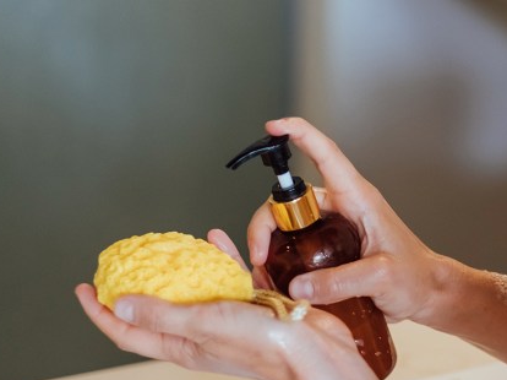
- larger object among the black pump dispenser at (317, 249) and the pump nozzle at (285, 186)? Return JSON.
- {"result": "black pump dispenser"}
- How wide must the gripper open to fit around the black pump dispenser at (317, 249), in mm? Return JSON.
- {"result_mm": 63}
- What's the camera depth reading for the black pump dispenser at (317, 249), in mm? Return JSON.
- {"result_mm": 1012}
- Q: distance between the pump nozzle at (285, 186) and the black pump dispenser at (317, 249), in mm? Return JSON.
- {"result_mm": 46}
